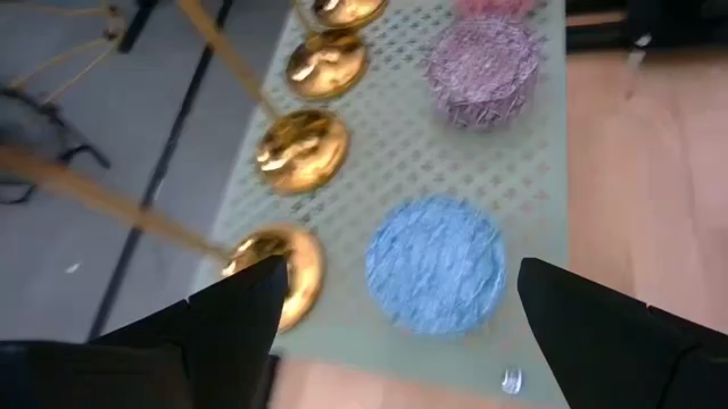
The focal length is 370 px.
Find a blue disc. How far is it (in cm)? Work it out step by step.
Location: (436, 253)
Opposite edges: (366, 265), (504, 265)
Size in the image = 504 − 366 = 138 px
Actual size ≈ 6.0 cm
Depth = focal length × actual size ÷ size in the image = 370 × 6.0 ÷ 138 = 16.1 cm
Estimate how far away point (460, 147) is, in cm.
22.3
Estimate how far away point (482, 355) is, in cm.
17.5
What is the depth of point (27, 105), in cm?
154.5
